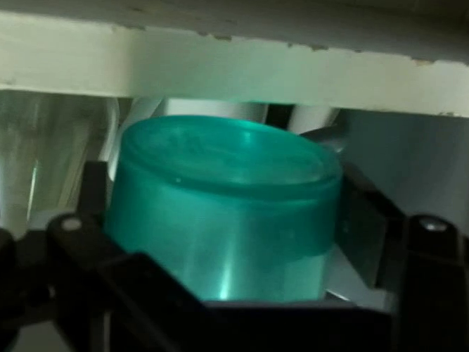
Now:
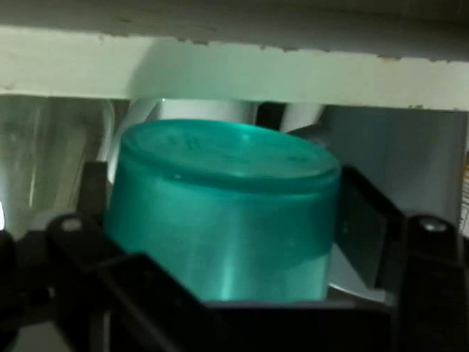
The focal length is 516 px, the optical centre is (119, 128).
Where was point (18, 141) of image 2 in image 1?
[15, 135]
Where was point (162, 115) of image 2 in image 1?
[168, 111]
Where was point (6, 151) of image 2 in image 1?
[2, 145]
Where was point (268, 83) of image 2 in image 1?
[292, 84]
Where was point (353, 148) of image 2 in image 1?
[370, 152]
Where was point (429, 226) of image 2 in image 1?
on the gripper
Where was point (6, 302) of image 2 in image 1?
on the gripper
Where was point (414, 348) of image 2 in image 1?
on the gripper
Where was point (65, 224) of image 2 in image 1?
on the gripper
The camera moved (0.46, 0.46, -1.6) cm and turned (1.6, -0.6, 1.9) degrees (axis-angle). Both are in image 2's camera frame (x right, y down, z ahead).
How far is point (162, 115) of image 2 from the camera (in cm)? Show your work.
Match in image 1: (168, 111)
Lens distortion: small
Without the rotation = (168, 111) rotated by (-1.6, 0.6, -1.9) degrees = (173, 124)
Shift in x = 173 - 162 = 11 px
Pixels from centre = 173 - 119 = 54 px
Depth = (focal length * move right - pixels from centre * move ahead) / shift = (516 * 0.46 - 54 * (-1.6)) / 11 = (237.36 - (-86.4)) / 11 = 323.76 / 11 = 29.4 cm
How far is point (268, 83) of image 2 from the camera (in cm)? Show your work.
Match in image 1: (292, 84)
Lens distortion: small
Without the rotation = (292, 84) rotated by (-1.6, 0.6, -1.9) degrees = (296, 93)
Shift in x = 296 - 268 = 28 px
Pixels from centre = 296 - 119 = 177 px
Depth = (focal length * move right - pixels from centre * move ahead) / shift = (516 * 0.46 - 177 * (-1.6)) / 28 = (237.36 - (-283.2)) / 28 = 520.56 / 28 = 18.6 cm
